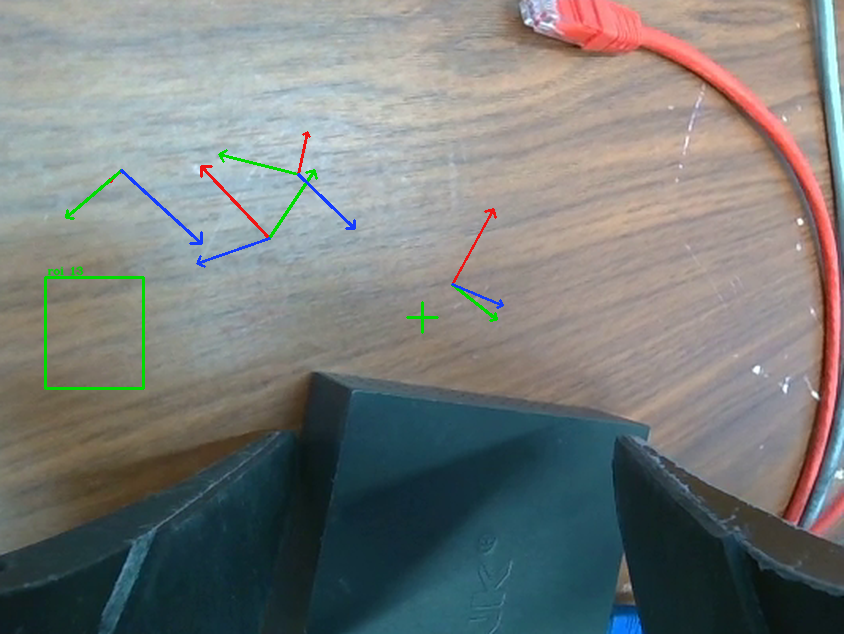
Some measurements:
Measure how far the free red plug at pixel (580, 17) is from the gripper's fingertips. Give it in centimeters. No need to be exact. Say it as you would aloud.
Thirteen centimetres
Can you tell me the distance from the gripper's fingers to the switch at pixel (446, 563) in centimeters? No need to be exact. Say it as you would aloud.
Three centimetres
